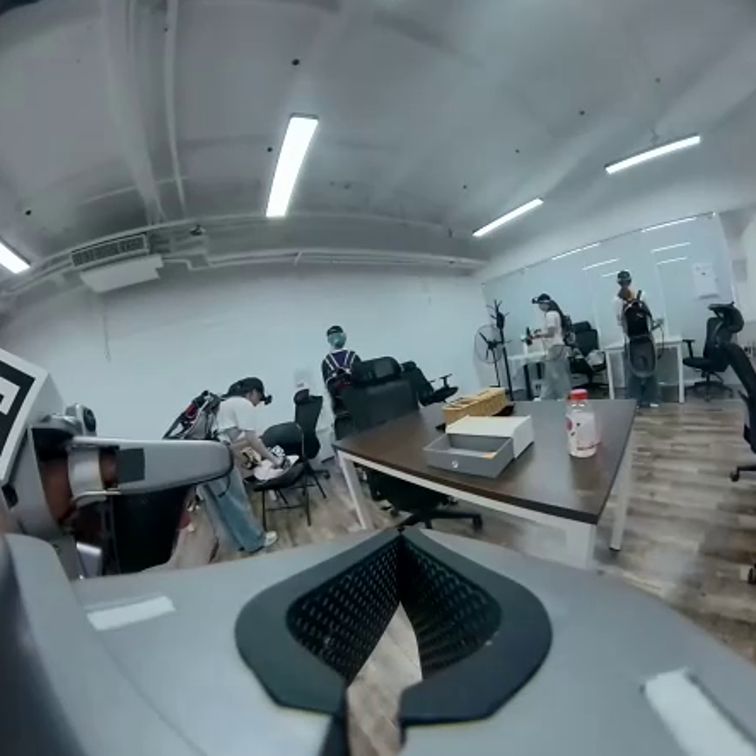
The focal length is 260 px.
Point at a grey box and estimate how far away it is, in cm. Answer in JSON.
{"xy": [451, 456], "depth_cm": 69.6}
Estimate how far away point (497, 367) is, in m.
5.017
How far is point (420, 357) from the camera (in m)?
4.430
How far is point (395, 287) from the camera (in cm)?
419.8
